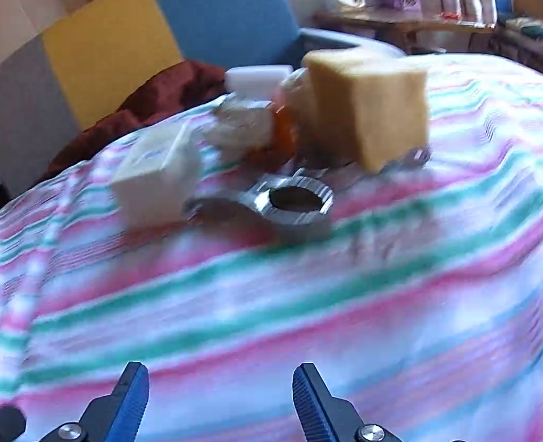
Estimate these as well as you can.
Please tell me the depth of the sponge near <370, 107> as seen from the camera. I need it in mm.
It's roughly 179 mm from the lens.
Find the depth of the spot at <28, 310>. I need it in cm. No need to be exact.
About 21 cm from the camera.
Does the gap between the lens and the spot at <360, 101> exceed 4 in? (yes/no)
Yes
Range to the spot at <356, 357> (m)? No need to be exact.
Somewhere near 0.13 m.
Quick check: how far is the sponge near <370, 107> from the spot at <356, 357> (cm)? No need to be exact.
I get 14 cm.
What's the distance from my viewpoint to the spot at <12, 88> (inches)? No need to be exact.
The spot at <12, 88> sits about 29 in away.
